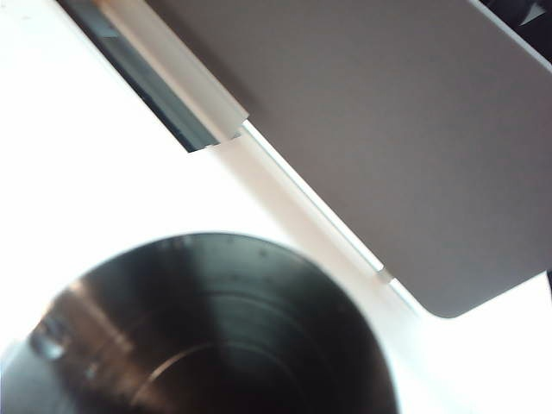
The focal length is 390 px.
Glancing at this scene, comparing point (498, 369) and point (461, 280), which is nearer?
point (461, 280)

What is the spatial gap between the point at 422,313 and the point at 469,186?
22.7 cm

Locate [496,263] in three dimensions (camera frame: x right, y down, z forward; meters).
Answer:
(0.265, 0.071, 0.485)

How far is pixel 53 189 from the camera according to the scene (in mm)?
417

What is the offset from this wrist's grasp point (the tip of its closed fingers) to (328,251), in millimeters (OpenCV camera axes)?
(79, 30, 483)

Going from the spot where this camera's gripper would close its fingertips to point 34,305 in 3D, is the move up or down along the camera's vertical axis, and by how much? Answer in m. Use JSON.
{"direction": "down", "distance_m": 0.050}

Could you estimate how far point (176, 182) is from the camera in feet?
1.674

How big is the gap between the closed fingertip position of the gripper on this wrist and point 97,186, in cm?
40.7

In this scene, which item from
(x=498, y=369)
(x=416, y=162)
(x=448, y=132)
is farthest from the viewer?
(x=498, y=369)

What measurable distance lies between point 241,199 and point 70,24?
1.216 feet

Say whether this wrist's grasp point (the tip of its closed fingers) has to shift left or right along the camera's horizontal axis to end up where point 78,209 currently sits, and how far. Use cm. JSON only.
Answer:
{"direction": "left", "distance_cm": 20.5}

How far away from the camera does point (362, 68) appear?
0.489 meters

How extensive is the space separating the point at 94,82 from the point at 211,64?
17.6 cm

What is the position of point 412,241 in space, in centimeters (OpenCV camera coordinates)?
(18.0, 4.8, 53.8)

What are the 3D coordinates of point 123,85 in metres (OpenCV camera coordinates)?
(-0.227, -0.173, 0.570)

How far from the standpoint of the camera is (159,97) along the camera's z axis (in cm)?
59.4

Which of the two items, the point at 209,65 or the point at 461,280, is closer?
the point at 461,280

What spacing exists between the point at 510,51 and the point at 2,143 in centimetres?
53.8

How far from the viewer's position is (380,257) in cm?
57.9

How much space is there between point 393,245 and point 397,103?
0.648 feet

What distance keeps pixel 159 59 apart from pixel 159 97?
8.9 cm

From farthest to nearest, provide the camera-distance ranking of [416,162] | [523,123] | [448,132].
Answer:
[416,162] → [448,132] → [523,123]

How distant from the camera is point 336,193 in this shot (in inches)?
22.85

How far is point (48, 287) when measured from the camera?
357 millimetres

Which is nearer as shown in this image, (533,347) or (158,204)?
(158,204)

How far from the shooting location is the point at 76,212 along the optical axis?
415mm

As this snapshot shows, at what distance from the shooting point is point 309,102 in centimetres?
54.8
